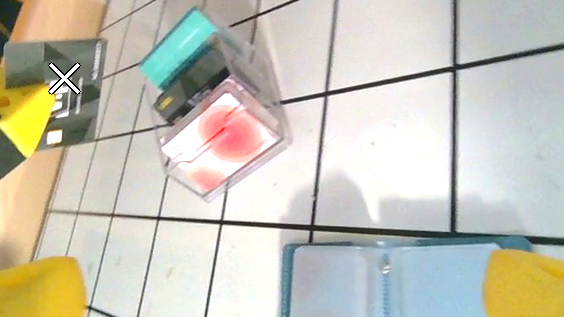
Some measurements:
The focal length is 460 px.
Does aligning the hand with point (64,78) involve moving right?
nope

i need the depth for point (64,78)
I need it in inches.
approx. 10.3in

